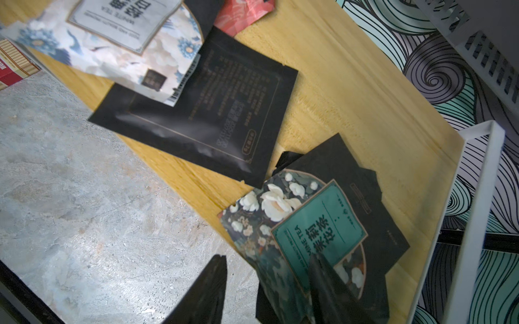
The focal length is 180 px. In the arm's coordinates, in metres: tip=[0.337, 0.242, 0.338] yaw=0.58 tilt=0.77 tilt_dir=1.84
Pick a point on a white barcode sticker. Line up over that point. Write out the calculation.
White barcode sticker: at (172, 100)
Where the gripper would land: (264, 263)
Offset right in the picture ≈ -0.055 m
Offset up in the picture ≈ 0.079 m
Picture right, in the arm's axes = (cos(yaw), sin(yaw)) = (cos(0.58), sin(0.58)) = (0.836, 0.548)
Picture up, in the arm's axes = (-sin(yaw), cos(yaw)) = (-0.548, 0.836)
Move = offset right × picture right + offset up × picture up = -0.055 × (0.836, 0.548) + 0.079 × (-0.548, 0.836) = (-0.089, 0.036) m
Goal = tip + move = (0.337, 0.242) + (-0.089, 0.036) = (0.248, 0.278) m
Distance to move = √((-0.089)² + 0.036²) = 0.096 m
Lined up to begin with (within 0.02 m)? 0.096 ≥ 0.02, so no
